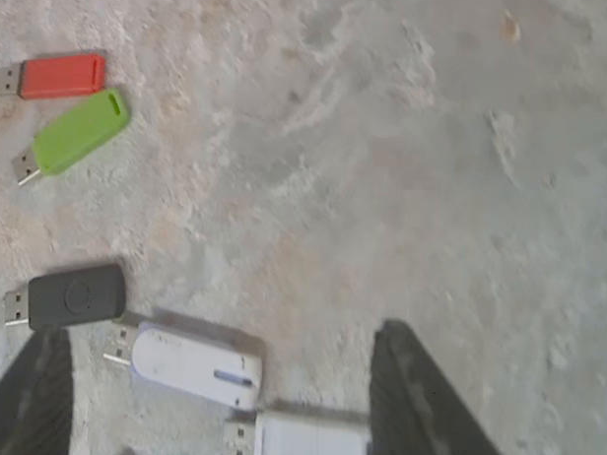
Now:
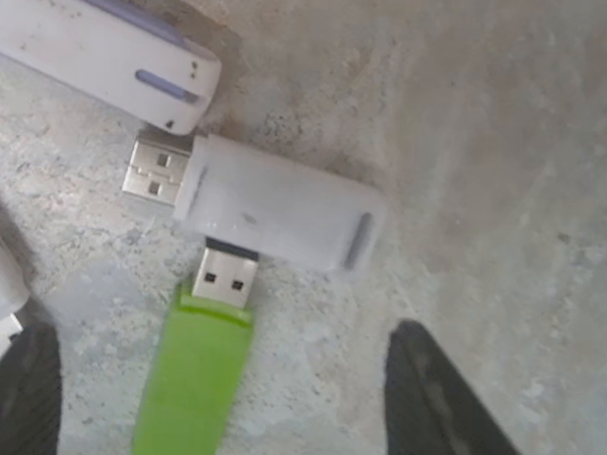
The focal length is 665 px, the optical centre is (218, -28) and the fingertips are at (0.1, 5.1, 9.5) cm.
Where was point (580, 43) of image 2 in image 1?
[468, 295]
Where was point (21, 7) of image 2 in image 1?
[151, 347]
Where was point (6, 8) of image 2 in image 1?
[144, 349]
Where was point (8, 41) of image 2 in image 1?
[147, 369]
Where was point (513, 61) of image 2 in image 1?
[432, 318]
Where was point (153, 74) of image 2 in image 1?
[222, 371]
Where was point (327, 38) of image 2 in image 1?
[320, 332]
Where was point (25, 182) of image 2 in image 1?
out of view
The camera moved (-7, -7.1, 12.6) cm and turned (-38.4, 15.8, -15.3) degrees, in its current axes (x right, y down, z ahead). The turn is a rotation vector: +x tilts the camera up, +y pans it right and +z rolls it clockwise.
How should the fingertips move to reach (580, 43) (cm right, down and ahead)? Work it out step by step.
Same point in image 1: (468, 295)
Lens distortion: small
With the camera's turn undone = (468, 295) rotated by (38.4, -15.8, 15.3) degrees = (233, -153)
Parallax in x = 233 - 580 = -347 px
Pixels from centre = 233 - 218 = 15 px
Depth = (focal length * move right - pixels from centre * move ahead) / parallax = (665 * (-7) - 15 * 12.6) / (-347) = (-4655 - 189) / (-347) = -4844 / (-347) = 14.0 cm
Right of the camera = (x - centre x) * depth / focal length = (580 - 218) * 14.0 / 665 = 7.6 cm
Down from the camera = (y - centre y) * depth / focal length = (43 - (-28)) * 14.0 / 665 = 1.5 cm
Offset = (right, down, depth) - fingertips = (7.6, 1.5, 14.0) - (0.1, 5.1, 9.5) = (7.5, -3.6, 4.5) cm
Between the fingers? no
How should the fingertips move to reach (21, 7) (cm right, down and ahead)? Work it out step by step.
Same point in image 1: (151, 347)
Lens distortion: small, but non-square pixels can throw off triangulation
Estimated depth ~ 13.0 cm
Right of the camera = (x - centre x) * depth / focal length = (21 - 218) * 13.0 / 665 = -3.9 cm
Down from the camera = (y - centre y) * depth / focal length = (7 - (-28)) * 13.0 / 665 = 0.7 cm
Offset = (right, down, depth) - fingertips = (-3.9, 0.7, 13.0) - (0.1, 5.1, 9.5) = (-4.0, -4.4, 3.5) cm
Between the fingers? no
